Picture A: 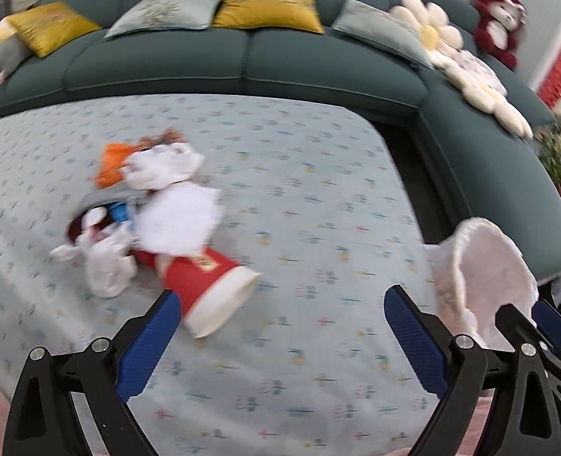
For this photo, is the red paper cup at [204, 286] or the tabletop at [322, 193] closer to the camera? the red paper cup
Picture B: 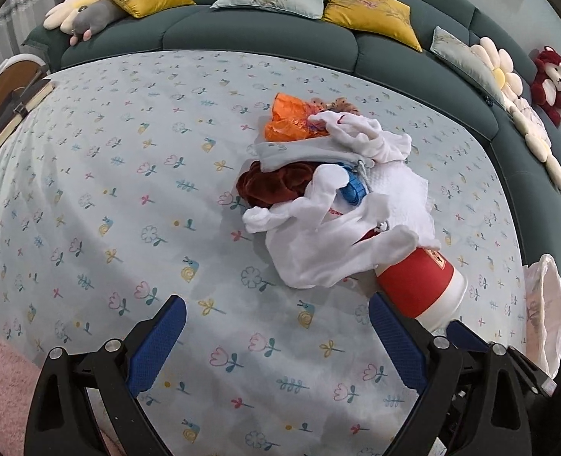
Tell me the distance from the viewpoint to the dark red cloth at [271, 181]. 6.4 inches
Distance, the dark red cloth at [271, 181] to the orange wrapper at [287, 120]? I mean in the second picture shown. 4.1 inches
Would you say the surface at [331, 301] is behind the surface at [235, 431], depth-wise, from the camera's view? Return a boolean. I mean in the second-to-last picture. true
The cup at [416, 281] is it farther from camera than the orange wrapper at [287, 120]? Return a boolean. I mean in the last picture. false
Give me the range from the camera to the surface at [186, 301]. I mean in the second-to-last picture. 8.7 inches
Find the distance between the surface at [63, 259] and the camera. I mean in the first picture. 7.8 inches
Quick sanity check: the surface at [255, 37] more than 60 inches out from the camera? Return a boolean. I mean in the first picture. false
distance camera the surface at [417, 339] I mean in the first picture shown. 3.2 inches
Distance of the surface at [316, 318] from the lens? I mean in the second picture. 6.9 inches
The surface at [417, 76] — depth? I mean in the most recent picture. 23.8 inches
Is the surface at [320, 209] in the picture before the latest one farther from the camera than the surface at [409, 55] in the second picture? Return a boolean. false
